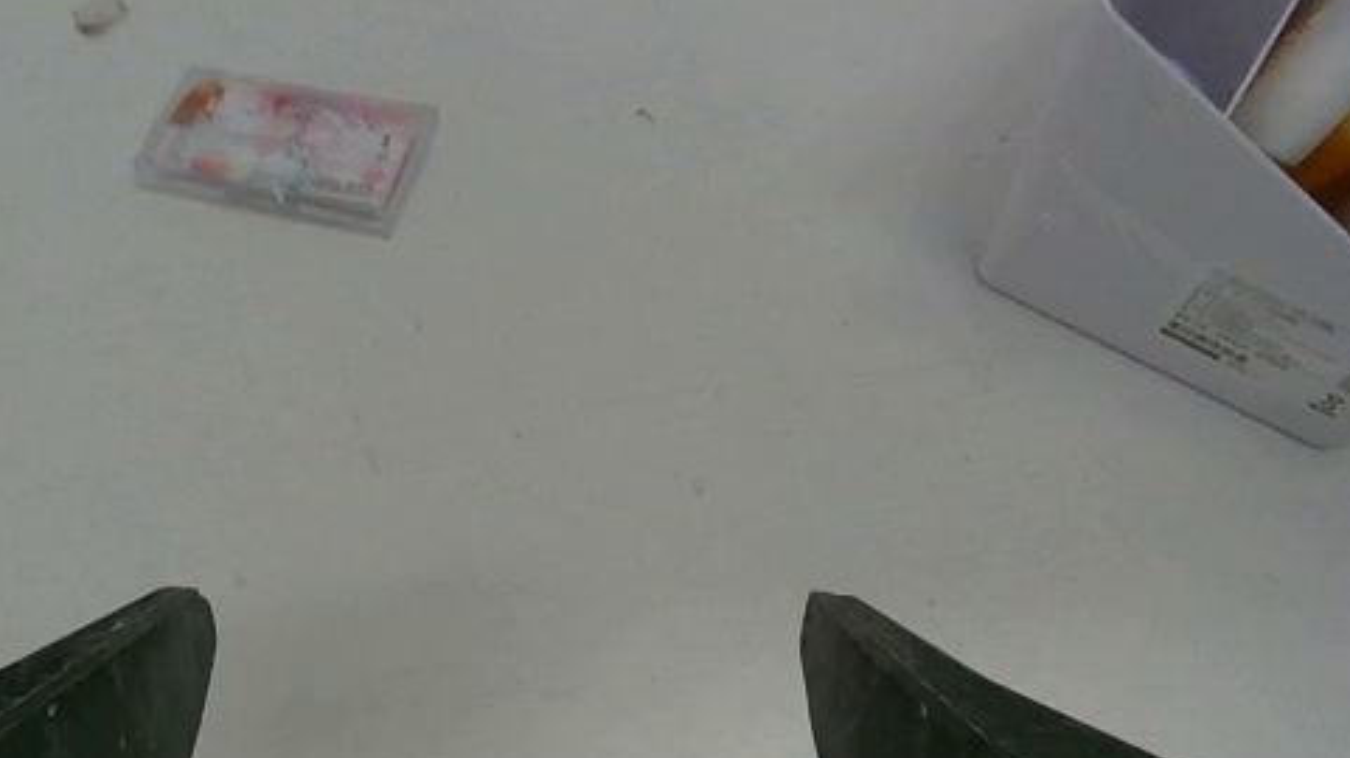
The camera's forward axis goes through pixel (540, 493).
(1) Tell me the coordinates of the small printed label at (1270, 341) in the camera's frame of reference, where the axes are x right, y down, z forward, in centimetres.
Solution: 24.4, -5.1, 36.5
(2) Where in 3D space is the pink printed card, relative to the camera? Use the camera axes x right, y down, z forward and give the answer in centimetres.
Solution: -10.2, -14.6, 47.0
